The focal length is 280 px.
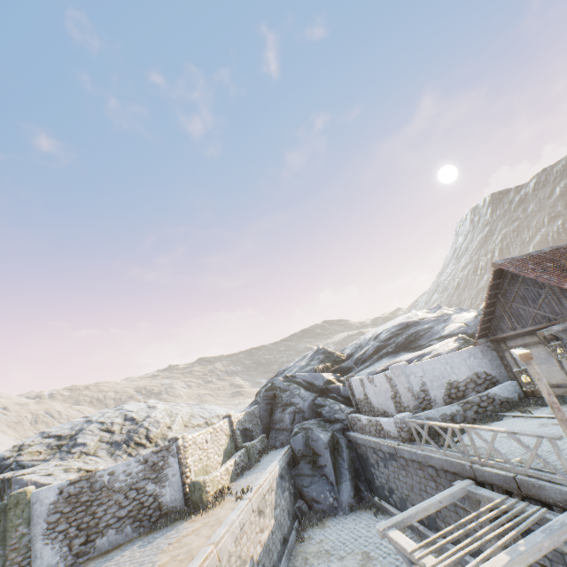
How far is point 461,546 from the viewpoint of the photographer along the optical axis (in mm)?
5996

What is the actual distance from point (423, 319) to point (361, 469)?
17.7 meters

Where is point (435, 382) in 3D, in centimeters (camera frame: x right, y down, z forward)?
(728, 473, 1358)

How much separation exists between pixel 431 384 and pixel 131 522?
14.6 meters

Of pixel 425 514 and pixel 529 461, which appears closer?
pixel 529 461

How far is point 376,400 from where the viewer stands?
1612 centimetres

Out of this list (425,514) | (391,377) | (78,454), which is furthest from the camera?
(78,454)

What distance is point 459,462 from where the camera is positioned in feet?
30.3

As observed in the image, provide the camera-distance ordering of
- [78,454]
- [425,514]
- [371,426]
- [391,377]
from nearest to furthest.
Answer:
[425,514], [391,377], [371,426], [78,454]

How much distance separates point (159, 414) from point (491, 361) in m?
23.4

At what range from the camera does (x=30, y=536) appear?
1094 centimetres

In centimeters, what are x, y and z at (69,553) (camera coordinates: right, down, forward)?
(-840, 1059, 1113)

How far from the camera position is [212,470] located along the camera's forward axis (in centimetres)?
1560

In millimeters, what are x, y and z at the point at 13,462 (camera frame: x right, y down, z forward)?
(-16236, 10744, 17062)

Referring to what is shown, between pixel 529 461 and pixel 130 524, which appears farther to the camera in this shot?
pixel 130 524

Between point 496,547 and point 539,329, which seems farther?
point 539,329

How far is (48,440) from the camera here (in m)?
20.0

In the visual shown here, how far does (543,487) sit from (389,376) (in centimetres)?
764

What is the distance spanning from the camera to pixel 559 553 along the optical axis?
22.2 feet

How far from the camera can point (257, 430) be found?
23.3 metres

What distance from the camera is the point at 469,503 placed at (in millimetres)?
8094

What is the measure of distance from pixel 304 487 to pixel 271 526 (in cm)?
450

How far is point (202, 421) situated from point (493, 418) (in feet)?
71.4
